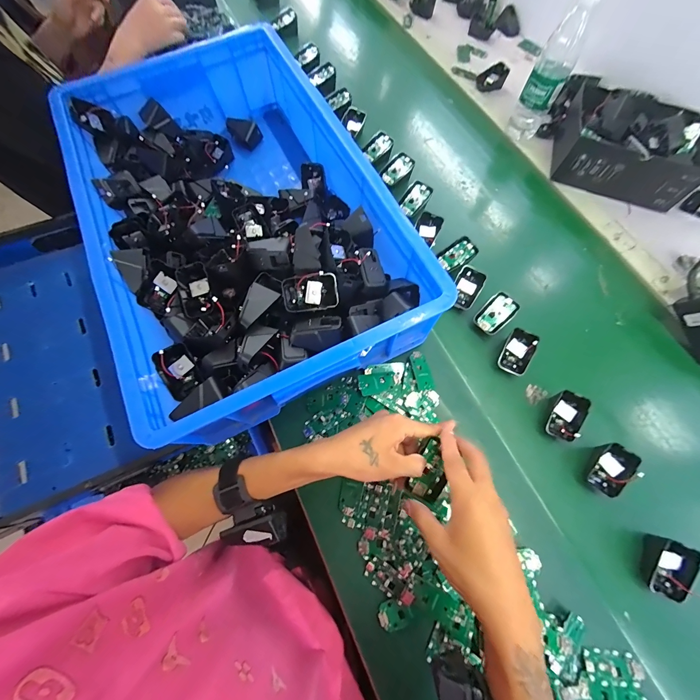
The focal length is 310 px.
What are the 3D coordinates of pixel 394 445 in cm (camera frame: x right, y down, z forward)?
(4.9, 10.5, 33.7)

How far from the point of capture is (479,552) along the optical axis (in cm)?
26.1

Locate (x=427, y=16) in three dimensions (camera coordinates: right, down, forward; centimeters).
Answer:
(21.9, -94.0, 86.7)

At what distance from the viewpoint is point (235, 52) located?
1.856 ft

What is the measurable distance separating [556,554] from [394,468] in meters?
0.272

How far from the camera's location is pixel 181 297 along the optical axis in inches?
16.54

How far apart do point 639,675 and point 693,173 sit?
77.7 cm

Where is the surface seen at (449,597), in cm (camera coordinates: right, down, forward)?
(12.2, 30.4, 37.7)

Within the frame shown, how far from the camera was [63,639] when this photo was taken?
0.193m

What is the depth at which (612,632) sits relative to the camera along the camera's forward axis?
373mm

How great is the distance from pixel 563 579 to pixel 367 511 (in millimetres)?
256

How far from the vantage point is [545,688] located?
0.765 feet

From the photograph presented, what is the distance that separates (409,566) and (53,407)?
0.771m

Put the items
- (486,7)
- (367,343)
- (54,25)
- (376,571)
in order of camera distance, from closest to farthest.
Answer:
(367,343) → (376,571) → (54,25) → (486,7)

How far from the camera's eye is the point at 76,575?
224mm

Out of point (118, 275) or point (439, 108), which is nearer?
point (118, 275)

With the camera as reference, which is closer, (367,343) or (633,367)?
(367,343)

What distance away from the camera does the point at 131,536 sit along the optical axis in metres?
0.280

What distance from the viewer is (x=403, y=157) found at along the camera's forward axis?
606 millimetres

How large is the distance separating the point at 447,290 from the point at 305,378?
199 millimetres

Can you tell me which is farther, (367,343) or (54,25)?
(54,25)

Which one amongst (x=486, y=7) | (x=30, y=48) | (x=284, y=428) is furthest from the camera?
(x=486, y=7)

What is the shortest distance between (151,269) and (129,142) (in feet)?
1.138
